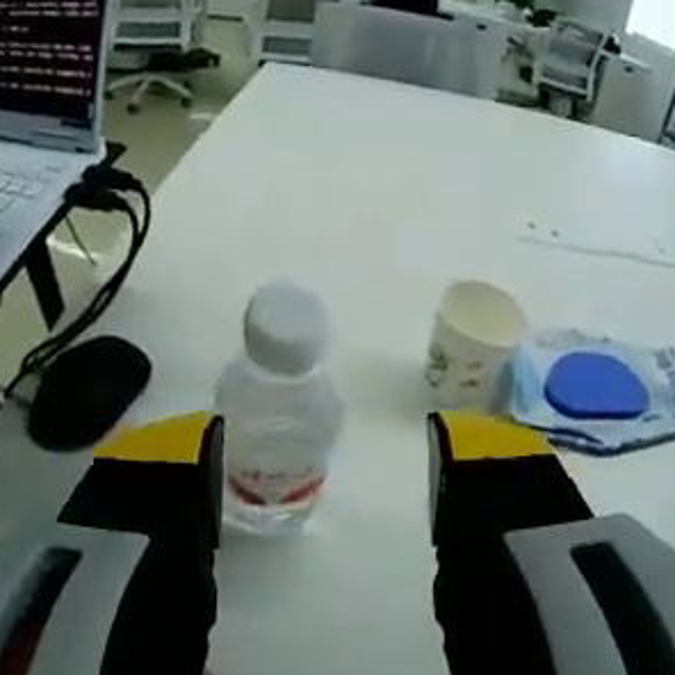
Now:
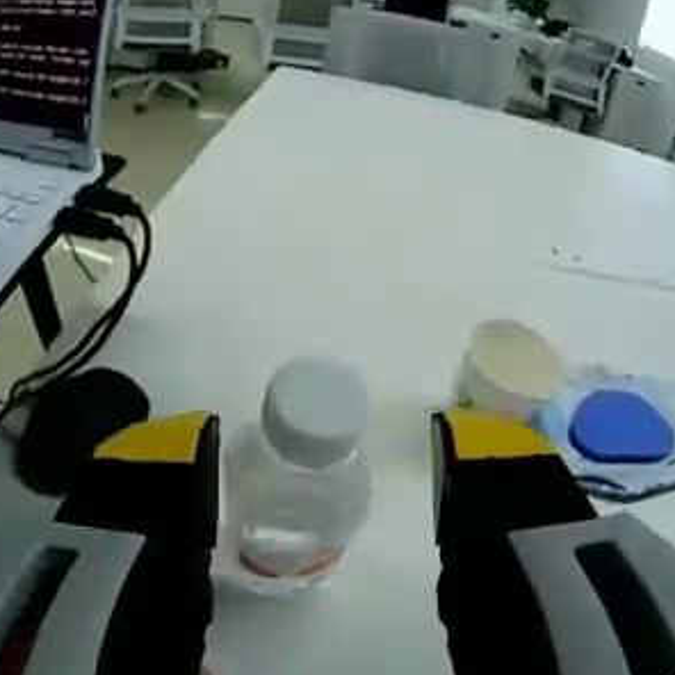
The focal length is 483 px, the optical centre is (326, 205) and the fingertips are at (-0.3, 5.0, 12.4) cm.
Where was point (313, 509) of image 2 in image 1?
[296, 427]
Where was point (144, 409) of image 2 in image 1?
[147, 372]
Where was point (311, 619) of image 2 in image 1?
[301, 563]
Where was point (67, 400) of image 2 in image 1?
[74, 369]
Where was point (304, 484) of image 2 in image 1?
[286, 399]
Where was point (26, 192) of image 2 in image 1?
[37, 173]
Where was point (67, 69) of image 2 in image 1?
[73, 64]
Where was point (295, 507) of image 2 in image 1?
[278, 426]
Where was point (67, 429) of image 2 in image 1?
[74, 397]
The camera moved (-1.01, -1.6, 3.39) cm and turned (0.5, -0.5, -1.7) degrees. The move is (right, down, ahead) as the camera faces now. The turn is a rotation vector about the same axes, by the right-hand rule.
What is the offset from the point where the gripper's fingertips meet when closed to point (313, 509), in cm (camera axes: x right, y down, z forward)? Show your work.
Match in image 1: (296, 427)
Lens distortion: too large to triangulate
Depth by eye: about 13.2 cm
Right of the camera: about -0.4 cm
Down from the camera: about 9.7 cm
Offset = (right, down, depth) - fingertips = (-0.4, 9.7, 13.2) - (-0.3, 5.0, 12.4) = (-0.1, 4.7, 0.8) cm
Between the fingers? no
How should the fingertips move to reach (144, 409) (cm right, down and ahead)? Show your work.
Match in image 1: (147, 372)
Lens distortion: too large to triangulate
Depth by eye: about 28.0 cm
Right of the camera: about -11.9 cm
Down from the camera: about 13.3 cm
Offset = (right, down, depth) - fingertips = (-11.9, 13.3, 28.0) - (-0.3, 5.0, 12.4) = (-11.6, 8.3, 15.6) cm
Between the fingers? no
